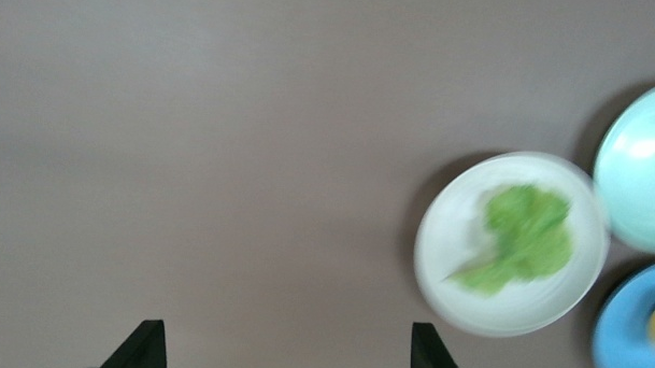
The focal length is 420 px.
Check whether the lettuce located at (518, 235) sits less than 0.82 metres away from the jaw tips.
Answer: yes
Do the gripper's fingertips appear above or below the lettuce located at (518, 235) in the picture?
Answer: below
